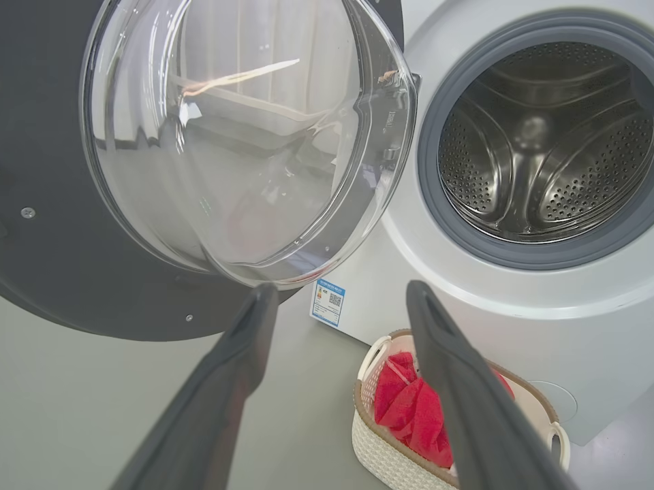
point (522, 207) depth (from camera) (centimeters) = 73.9
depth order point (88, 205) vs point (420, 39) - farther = point (420, 39)
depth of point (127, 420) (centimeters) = 53.2
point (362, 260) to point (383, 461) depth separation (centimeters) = 17.8
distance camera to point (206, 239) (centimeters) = 29.2
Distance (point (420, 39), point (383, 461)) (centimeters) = 57.4
